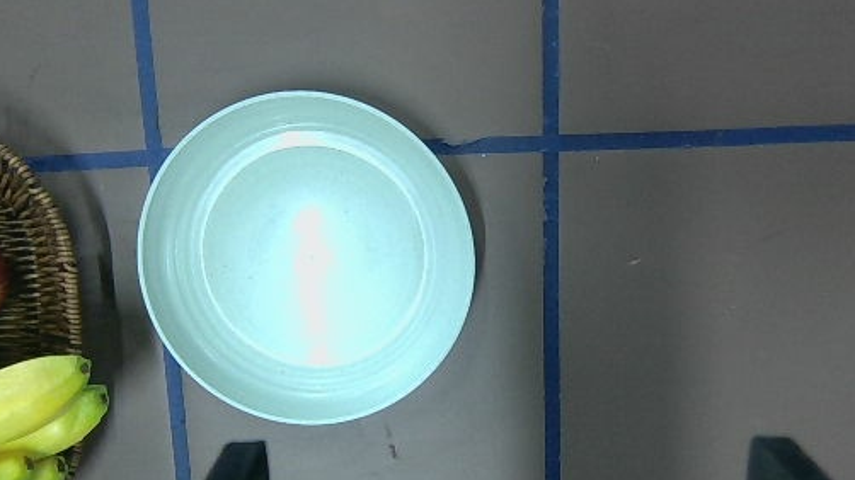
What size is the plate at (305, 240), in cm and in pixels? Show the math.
Physical size: about 19.7 cm
Opposite edges: (185, 137), (425, 377)
Size in the image = sqrt((425 - 185)^2 + (377 - 137)^2) = 339 px
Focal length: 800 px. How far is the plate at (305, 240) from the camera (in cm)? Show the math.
Distance from the camera = focal length * physical size / size in the image = 800 * 19.7 / 339 = 46.5 cm
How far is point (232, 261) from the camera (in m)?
0.483
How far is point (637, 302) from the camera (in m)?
0.491
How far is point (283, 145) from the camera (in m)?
0.469
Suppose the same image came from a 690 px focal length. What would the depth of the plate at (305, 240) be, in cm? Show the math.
Distance from the camera = focal length * physical size / size in the image = 690 * 19.7 / 339 = 40.1 cm
